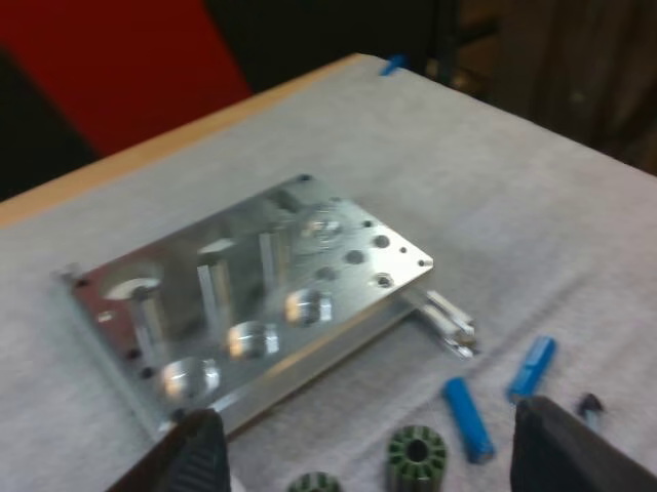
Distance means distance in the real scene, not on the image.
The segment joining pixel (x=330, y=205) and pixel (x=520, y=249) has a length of 0.193 meters.
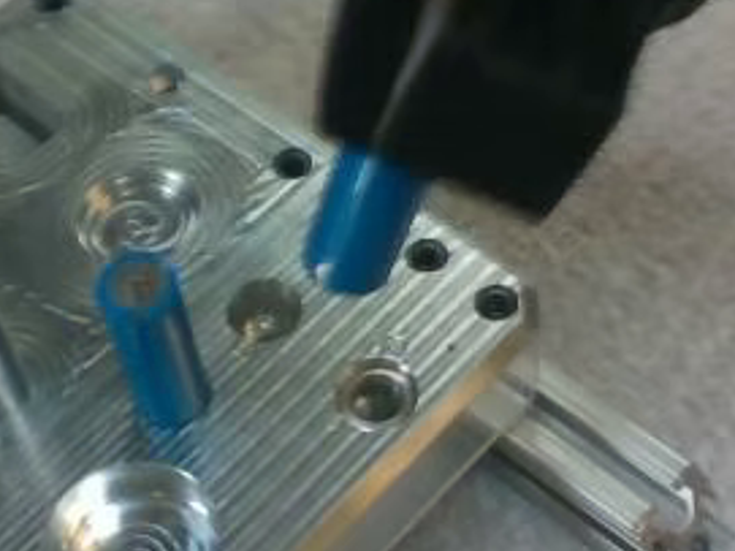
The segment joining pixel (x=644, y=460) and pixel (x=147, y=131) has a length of 0.154 meters.
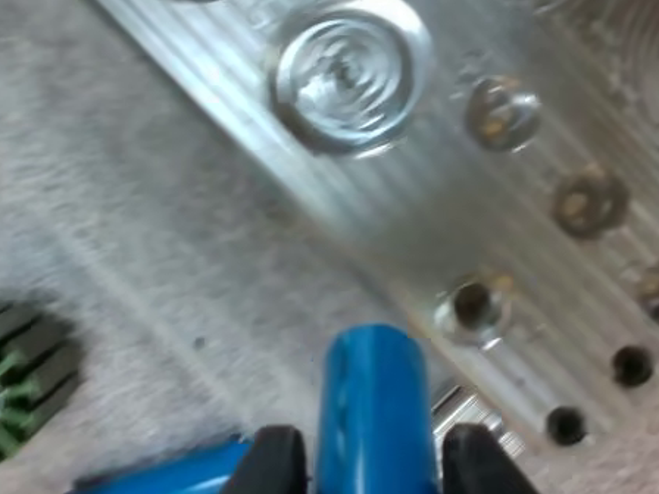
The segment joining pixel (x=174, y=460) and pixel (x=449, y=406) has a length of 0.089 meters.
